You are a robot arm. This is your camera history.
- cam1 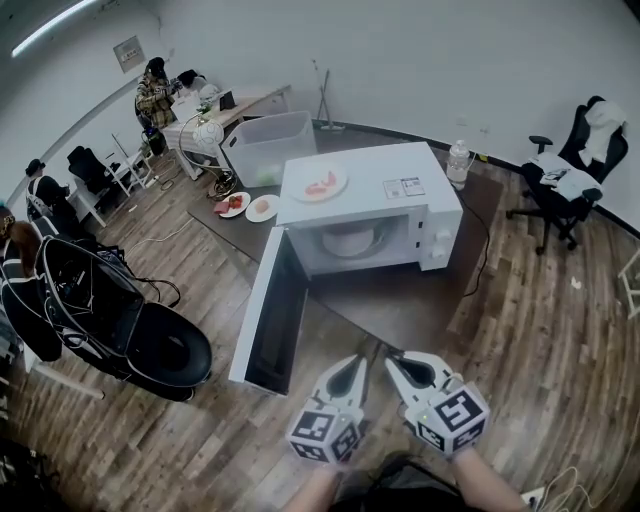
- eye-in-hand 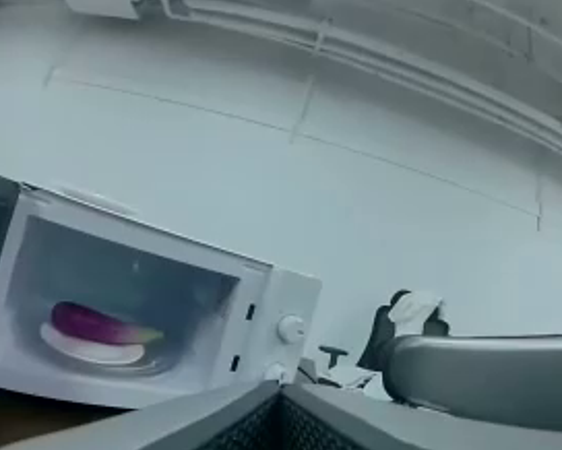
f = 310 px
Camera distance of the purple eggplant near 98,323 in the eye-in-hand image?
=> 0.40 m
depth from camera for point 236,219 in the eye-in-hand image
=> 2.42 m
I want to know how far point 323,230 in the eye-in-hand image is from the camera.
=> 2.41 m
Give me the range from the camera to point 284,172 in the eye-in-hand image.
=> 2.49 m
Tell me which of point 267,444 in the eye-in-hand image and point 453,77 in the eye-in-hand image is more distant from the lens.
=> Point 453,77 in the eye-in-hand image
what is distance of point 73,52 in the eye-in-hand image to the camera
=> 2.65 m
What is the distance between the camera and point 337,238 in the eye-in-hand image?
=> 2.41 m
